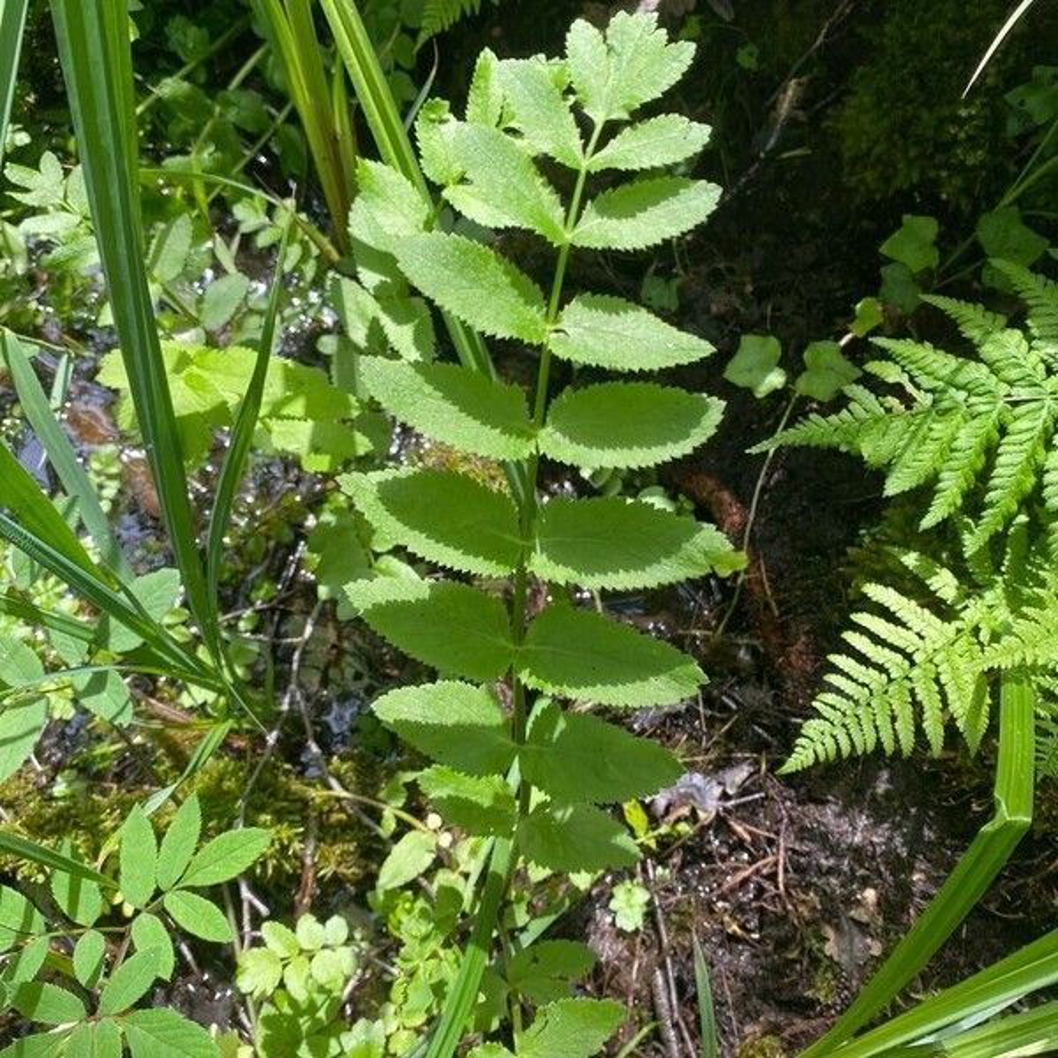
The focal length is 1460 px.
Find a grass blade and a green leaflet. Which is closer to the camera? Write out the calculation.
Grass blade: at (242, 432), depth ~ 35.3 cm
Green leaflet: at (623, 543), depth ~ 31.2 cm
Depths: 31.2 < 35.3
Closer to the camera: green leaflet
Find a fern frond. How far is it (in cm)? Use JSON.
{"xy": [898, 681], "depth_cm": 39.0}
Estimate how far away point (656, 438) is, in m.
0.302
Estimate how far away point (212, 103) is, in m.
0.496
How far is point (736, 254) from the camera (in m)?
0.481
